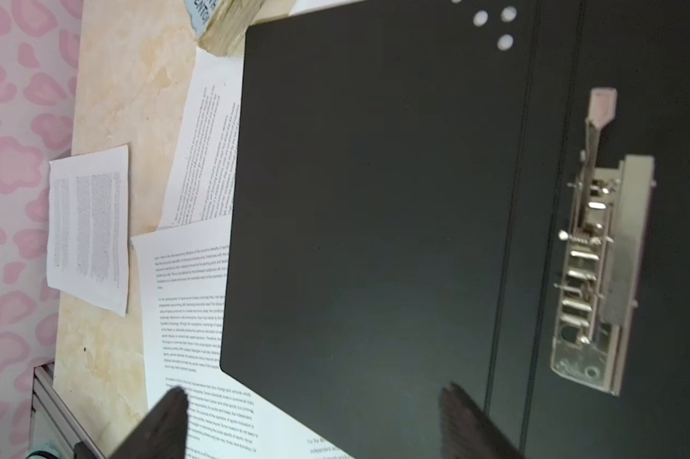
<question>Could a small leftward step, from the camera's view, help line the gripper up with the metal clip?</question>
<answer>no</answer>
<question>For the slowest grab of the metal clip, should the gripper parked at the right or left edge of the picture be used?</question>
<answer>left</answer>
